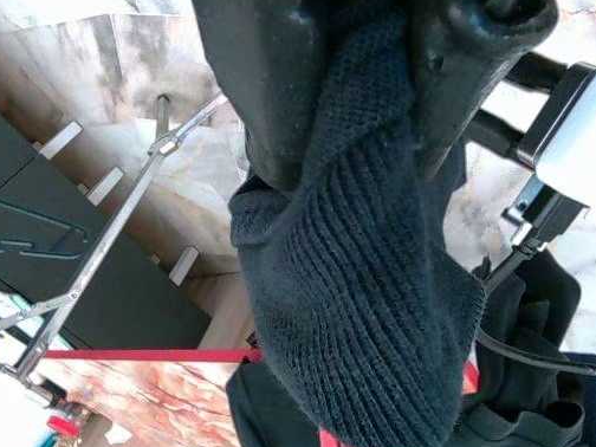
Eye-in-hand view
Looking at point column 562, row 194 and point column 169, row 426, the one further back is point column 169, row 426.
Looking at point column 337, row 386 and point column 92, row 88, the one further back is point column 92, row 88.
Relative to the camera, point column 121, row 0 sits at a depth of 105.1 cm.
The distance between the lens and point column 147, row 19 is 106.1 cm.
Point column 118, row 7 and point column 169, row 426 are 91.2 cm apart.
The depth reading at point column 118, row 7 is 106.5 cm.
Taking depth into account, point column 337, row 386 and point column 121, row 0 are 118.8 cm apart.
